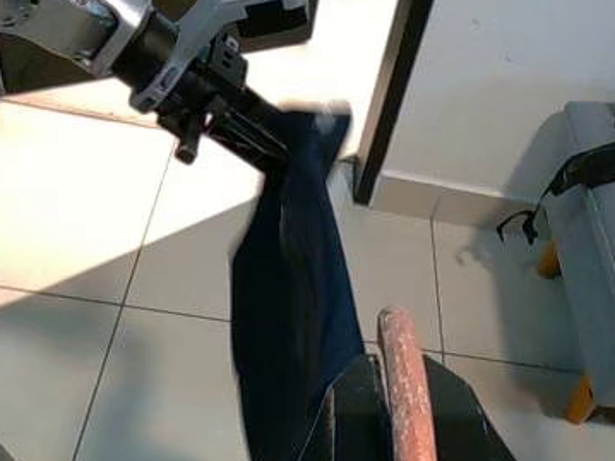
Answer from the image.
### Tell me whether the point at (583, 280) is closer to the camera than the point at (410, 139). Write 1 for yes and 0 for no.
1

### Need depth of the point at (338, 401) from the camera. Report lengths in millimeters. Use a full sentence.
The point at (338, 401) sits 80 millimetres from the camera.

### farther from camera: the point at (357, 451) or the point at (105, 57)? Use a full sentence.
Looking at the point at (357, 451) and the point at (105, 57), the one further back is the point at (105, 57).

### I'd like to know which is nearer the camera: the point at (396, 449) or the point at (559, 213). Use a full sentence.
Measured from the camera, the closer of the point at (396, 449) and the point at (559, 213) is the point at (396, 449).

### Please compute the straight-line distance between the point at (559, 213) and the point at (357, 451). Report lengths in millimeters. Use a full sentence.
The distance separating the point at (559, 213) and the point at (357, 451) is roughly 1110 millimetres.

### how far away is the point at (396, 449) from the point at (410, 139)
Report lengths in millimeters. Use a full sentence.
The distance separating the point at (410, 139) and the point at (396, 449) is roughly 1230 millimetres.

